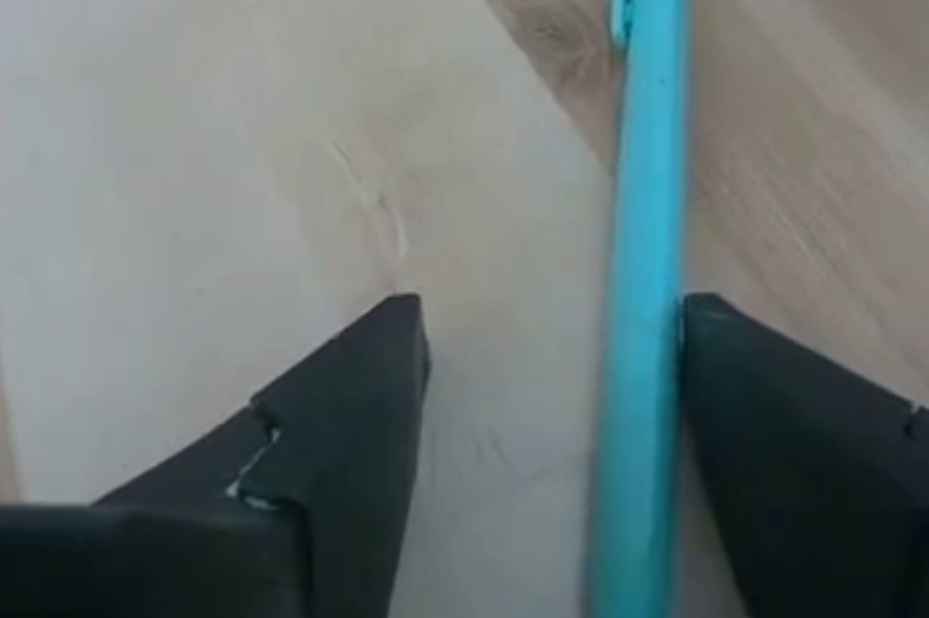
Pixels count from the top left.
the teal pen at (641, 208) lateral position vs fingertips - Right 4 mm
distance from camera to the teal pen at (641, 208) - 71 mm
